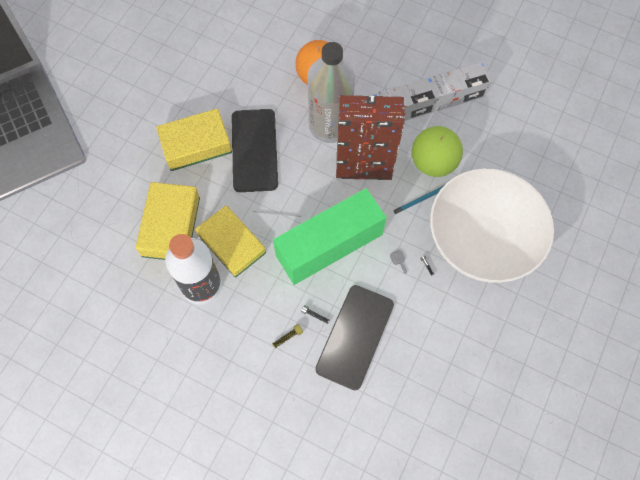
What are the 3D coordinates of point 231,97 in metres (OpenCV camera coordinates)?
(-0.148, -0.238, 1.152)

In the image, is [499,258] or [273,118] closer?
[499,258]

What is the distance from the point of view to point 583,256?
41.37 inches

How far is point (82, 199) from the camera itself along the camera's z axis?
1.083 meters

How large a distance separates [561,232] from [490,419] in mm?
312

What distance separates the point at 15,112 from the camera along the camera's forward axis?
3.691 feet

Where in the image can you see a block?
[329, 236]

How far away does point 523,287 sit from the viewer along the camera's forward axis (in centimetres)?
103.2

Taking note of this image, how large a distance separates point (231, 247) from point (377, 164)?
9.97 inches

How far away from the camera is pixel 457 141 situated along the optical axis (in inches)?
41.30

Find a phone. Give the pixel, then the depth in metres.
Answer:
(354, 337), 0.995 metres

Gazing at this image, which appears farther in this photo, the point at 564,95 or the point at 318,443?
the point at 564,95

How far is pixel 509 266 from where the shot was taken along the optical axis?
1.029 m

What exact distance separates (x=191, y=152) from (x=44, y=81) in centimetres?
29.8

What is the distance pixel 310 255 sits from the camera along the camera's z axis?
3.205ft

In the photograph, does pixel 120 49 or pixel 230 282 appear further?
pixel 120 49

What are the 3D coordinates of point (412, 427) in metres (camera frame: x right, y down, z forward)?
(0.128, 0.260, 0.958)

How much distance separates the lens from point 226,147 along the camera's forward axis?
109.1 centimetres

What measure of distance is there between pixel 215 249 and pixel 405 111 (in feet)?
1.229
